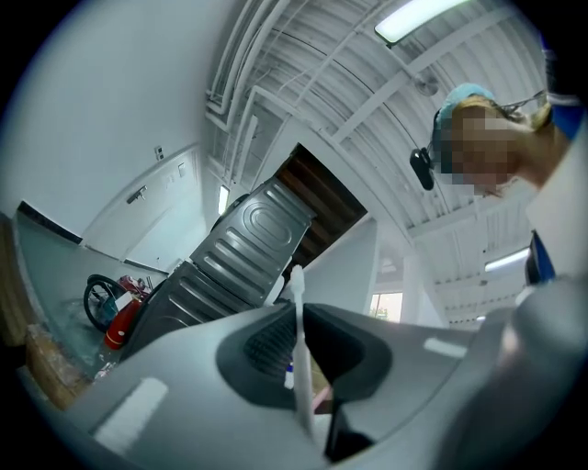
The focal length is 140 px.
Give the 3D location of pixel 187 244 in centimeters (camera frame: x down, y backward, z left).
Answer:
(29.3, -365.6, 337.3)

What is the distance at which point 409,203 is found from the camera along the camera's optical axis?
152.2 cm

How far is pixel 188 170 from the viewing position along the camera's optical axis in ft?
6.236

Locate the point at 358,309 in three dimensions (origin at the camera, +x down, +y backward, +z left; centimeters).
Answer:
(66.6, -108.9, -55.1)

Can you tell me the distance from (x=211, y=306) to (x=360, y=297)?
3.911 feet

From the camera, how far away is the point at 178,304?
0.503m

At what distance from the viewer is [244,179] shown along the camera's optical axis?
8.076ft

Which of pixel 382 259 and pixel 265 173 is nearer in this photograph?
pixel 265 173

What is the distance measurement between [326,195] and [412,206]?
1196mm

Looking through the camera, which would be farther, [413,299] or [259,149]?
[259,149]

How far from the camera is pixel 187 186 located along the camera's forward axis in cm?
216.2

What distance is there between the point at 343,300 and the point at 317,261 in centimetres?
93.6

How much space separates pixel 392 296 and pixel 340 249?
108.25 inches

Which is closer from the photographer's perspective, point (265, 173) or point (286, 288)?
point (265, 173)

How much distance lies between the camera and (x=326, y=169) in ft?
5.524

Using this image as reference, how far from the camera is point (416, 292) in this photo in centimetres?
138.7

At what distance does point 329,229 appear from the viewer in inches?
80.81

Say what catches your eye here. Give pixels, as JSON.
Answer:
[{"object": "white toothbrush", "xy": [297, 308]}]
